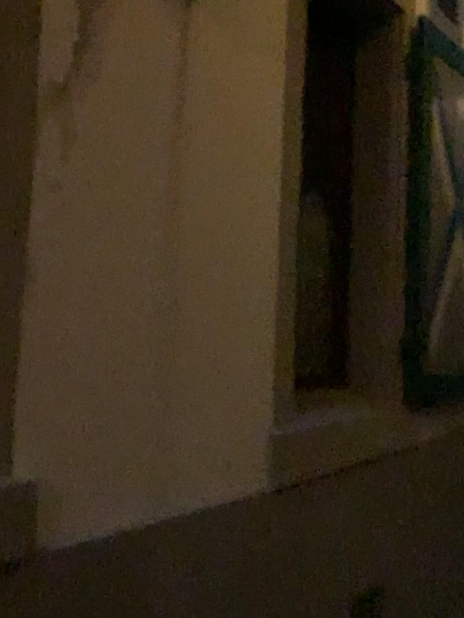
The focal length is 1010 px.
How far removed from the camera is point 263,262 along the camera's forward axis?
2739 mm

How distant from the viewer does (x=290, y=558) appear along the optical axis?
2.92m

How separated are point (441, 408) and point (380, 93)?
4.37 ft

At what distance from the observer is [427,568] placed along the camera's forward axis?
4.09 meters

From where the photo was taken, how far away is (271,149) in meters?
2.75

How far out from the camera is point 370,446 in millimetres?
3452

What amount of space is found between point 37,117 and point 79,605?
0.94 meters

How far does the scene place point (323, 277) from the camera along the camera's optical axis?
13.0 ft

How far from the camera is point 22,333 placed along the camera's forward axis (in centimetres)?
188

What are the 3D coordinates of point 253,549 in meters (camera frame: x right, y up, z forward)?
(0.06, -0.63, 2.70)

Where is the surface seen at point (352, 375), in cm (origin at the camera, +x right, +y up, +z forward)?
(45, -25, 383)

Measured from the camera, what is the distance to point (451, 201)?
414 centimetres

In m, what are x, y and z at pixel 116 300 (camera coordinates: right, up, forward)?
(-0.24, 0.02, 2.14)

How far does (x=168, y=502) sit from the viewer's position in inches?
92.8

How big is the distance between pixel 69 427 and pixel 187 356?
47cm
